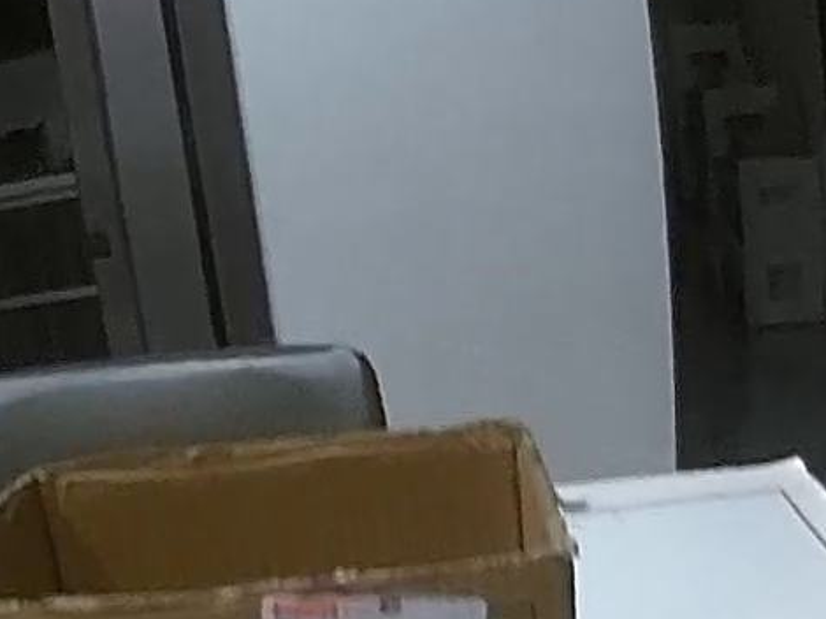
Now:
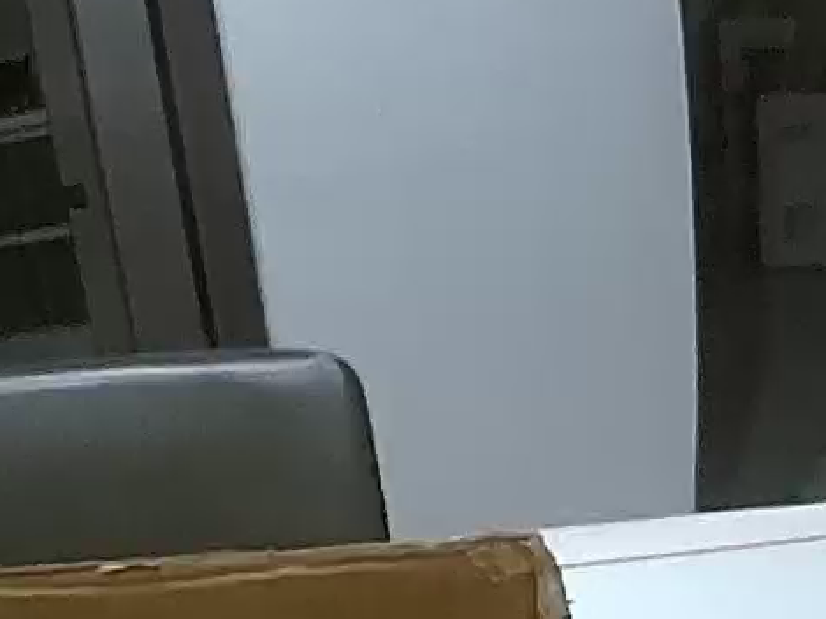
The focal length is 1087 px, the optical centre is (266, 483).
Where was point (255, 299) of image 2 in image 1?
[268, 335]
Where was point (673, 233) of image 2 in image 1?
[650, 274]
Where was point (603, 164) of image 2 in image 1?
[585, 212]
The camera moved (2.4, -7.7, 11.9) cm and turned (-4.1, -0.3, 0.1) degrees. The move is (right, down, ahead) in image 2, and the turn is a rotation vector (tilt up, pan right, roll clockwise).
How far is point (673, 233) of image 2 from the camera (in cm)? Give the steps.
In image 1: (650, 274)
Lens distortion: too large to triangulate
Estimated depth ≈ 133.6 cm
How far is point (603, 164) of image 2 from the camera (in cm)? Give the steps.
In image 1: (585, 212)
Lens distortion: too large to triangulate
Estimated depth ≈ 130.7 cm
